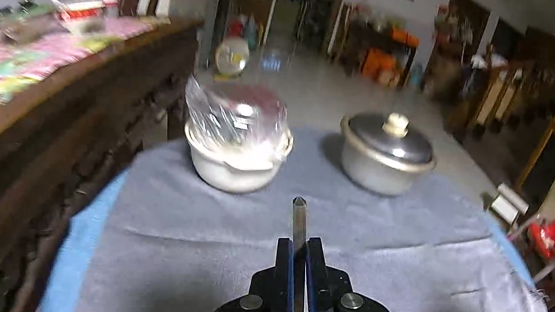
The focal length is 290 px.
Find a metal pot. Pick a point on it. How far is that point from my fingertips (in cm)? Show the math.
Where the fingertips would meet: at (293, 246), depth ≈ 13.1 cm
Metal pot: at (383, 154), depth ≈ 50.5 cm
Forward = object depth − fingertip depth = 50.5 − 13.1 = 37.4 cm
Right of the fingertips ≈ 16.5 cm
Down from the fingertips ≈ -6.7 cm
Total distance = √(forward² + right² + down²) = √(37.4² + 16.5² + (-6.7)²) = 41.4 cm
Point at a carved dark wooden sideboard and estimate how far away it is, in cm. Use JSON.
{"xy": [84, 140], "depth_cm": 32.4}
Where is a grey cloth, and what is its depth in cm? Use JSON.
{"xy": [182, 247], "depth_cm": 35.4}
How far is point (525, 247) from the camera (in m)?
1.494
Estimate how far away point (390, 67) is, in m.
3.998
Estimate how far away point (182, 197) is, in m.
0.429
